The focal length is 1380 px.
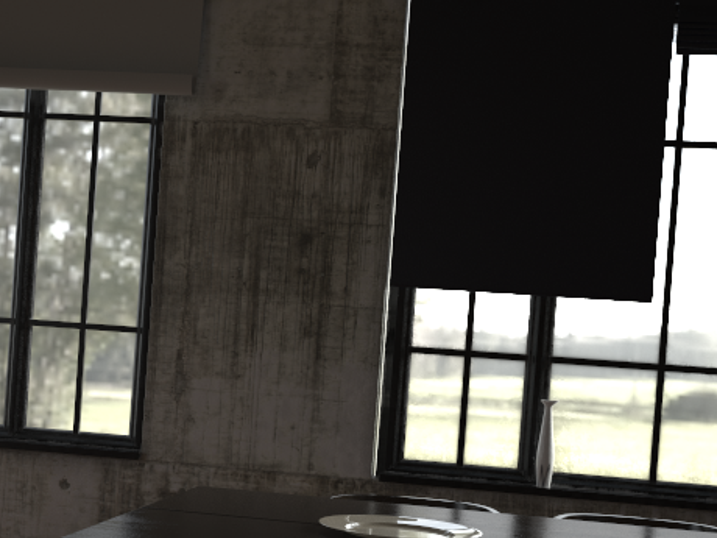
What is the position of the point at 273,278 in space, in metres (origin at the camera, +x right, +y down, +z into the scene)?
(-0.41, 0.05, 6.64)

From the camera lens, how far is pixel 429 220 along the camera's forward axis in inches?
259

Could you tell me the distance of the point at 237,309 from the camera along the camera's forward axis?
6.66m

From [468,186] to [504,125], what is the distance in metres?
0.33

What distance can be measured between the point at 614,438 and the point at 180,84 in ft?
8.67

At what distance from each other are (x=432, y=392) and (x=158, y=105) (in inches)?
76.6

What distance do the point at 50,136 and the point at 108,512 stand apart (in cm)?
190

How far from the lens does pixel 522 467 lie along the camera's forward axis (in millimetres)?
6520

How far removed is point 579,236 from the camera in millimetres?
6485

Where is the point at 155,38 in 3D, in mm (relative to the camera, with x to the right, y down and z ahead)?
(-985, -1111, 6745)

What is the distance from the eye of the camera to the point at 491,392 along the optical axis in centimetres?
658

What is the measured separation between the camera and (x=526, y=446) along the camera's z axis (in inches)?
257

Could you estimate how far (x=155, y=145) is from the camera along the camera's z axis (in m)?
6.83

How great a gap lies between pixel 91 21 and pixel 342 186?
1.48 metres

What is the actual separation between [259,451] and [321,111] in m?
1.65

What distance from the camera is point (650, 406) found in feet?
21.2

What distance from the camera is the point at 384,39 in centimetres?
664

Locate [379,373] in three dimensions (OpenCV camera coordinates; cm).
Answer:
(10, 50, 656)
